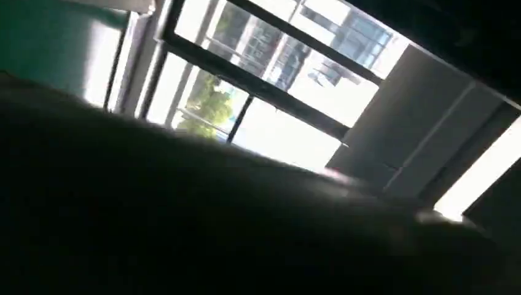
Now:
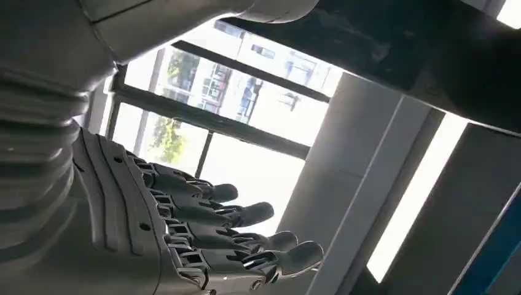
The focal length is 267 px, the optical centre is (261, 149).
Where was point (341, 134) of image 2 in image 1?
[386, 120]
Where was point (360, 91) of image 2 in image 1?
[418, 76]
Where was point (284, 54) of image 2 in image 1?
[339, 24]
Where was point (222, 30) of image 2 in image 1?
out of view
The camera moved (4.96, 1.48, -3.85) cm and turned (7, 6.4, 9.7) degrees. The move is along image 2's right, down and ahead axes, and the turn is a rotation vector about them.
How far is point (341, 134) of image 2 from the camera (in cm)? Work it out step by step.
In image 1: (386, 120)
Lens distortion: small
Without the rotation = (386, 120) rotated by (-7, -6.4, -9.7) degrees = (347, 136)
Parallax in x = 347 - 341 = 6 px, too small to triangulate
Estimated depth ≈ 287.5 cm
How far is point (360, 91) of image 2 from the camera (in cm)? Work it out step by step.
In image 1: (418, 76)
Lens distortion: small
Without the rotation = (418, 76) rotated by (-7, -6.4, -9.7) degrees = (366, 92)
Parallax in x = 366 - 360 = 6 px, too small to triangulate
Estimated depth ≈ 274.7 cm
